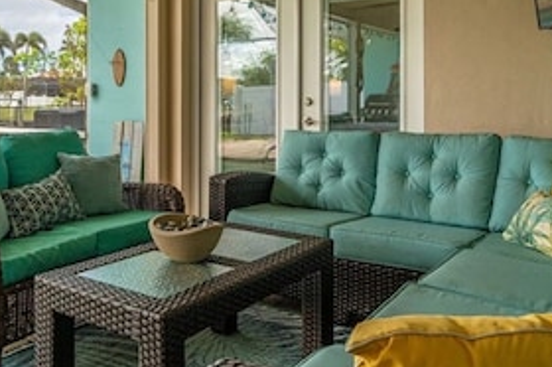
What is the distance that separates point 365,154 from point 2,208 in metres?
2.09

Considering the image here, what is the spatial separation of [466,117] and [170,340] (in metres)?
2.67

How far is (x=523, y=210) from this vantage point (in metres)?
3.08

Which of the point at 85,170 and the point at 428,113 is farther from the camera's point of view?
the point at 428,113

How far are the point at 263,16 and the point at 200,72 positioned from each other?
0.73 meters

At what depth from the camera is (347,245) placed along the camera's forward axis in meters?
3.20

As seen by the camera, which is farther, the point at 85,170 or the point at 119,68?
the point at 119,68

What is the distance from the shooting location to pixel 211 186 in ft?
12.0

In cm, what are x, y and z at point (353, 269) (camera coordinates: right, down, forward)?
(36, 41, 317)

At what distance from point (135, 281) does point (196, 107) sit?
3128mm

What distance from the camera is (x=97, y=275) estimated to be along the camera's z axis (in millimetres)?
2160

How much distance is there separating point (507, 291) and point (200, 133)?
3209mm

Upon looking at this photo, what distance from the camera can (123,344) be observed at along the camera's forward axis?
2847 mm

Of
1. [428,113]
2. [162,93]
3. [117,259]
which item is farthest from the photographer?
[162,93]

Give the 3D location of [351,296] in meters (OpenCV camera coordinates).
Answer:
(0.35, 0.54, 3.19)

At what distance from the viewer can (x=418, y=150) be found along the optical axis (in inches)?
142

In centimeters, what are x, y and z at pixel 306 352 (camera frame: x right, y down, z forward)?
(11, 72, 284)

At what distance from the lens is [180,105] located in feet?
16.3

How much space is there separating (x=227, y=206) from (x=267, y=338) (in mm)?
870

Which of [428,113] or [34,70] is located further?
[34,70]

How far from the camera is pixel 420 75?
4162mm

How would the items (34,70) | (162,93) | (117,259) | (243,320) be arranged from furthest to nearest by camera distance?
(34,70) → (162,93) → (243,320) → (117,259)

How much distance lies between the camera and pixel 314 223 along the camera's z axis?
332 centimetres
